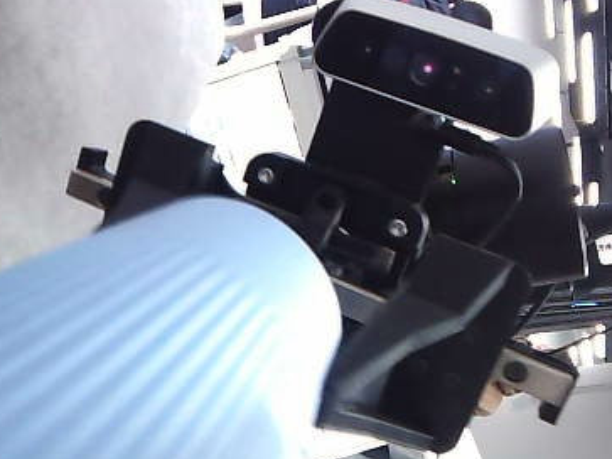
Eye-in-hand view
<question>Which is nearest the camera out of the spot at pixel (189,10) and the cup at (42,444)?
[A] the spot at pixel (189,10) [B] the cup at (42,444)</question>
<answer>B</answer>
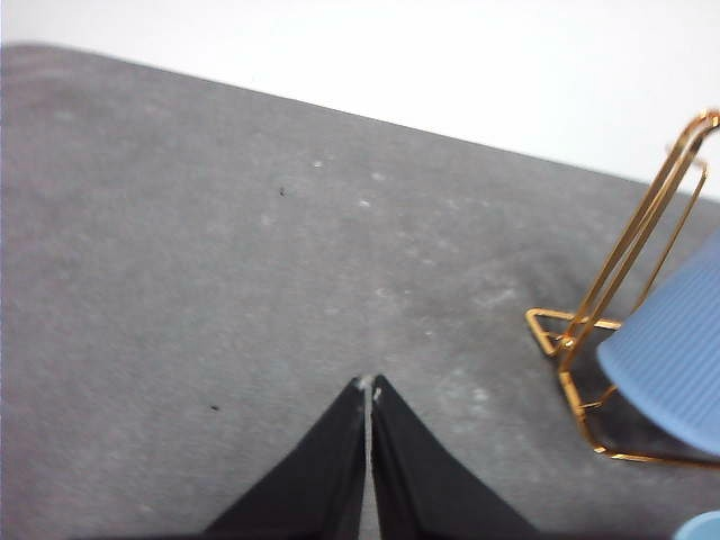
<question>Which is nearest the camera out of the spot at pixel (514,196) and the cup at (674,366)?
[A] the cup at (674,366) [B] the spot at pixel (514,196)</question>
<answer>A</answer>
